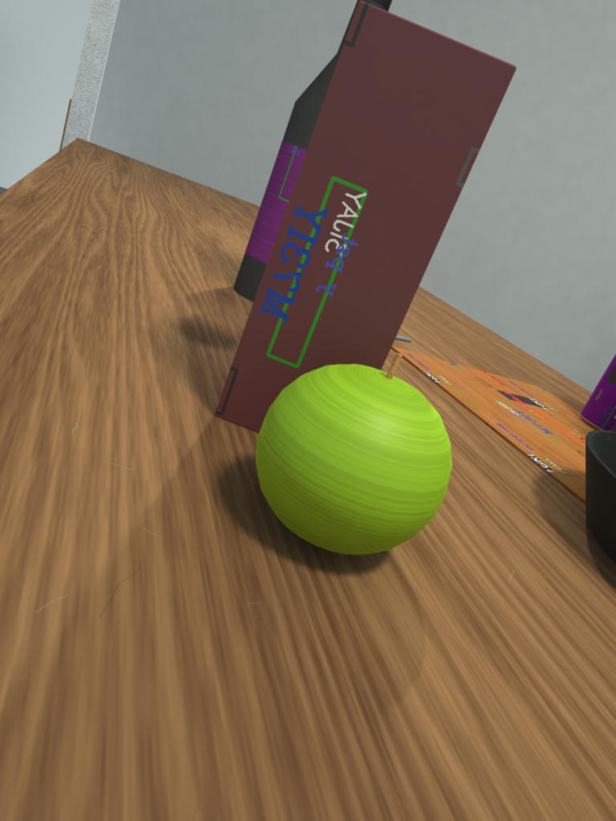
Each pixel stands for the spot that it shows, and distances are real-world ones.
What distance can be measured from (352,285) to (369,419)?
101mm

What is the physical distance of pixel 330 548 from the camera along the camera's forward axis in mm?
220

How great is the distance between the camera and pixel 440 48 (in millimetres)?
245

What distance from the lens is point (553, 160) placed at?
2770mm

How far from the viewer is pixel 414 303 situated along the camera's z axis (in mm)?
1062

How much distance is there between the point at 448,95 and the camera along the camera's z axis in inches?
9.84

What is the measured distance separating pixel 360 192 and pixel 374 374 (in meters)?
0.097

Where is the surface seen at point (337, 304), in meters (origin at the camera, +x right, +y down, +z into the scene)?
(0.014, -0.052, 0.284)

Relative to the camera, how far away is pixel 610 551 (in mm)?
329

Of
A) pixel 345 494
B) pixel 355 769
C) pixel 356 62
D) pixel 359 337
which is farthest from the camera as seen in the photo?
pixel 359 337

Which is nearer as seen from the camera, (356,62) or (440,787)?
(440,787)

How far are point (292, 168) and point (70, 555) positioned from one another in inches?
17.99

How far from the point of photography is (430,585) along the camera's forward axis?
240 millimetres

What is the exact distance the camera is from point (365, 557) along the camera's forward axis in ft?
0.791

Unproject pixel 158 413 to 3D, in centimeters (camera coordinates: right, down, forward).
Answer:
(-7.4, 0.1, 28.9)

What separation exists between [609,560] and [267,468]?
0.755ft

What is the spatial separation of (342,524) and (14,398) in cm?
15.3

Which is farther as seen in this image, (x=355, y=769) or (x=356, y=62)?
(x=356, y=62)

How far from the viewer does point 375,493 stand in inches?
7.82

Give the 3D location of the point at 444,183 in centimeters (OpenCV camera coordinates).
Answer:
(6.1, -10.2, 26.2)

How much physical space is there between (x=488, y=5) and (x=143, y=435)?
3.427 m

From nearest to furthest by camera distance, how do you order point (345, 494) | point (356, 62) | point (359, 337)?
point (345, 494)
point (356, 62)
point (359, 337)

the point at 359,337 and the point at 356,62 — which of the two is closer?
the point at 356,62
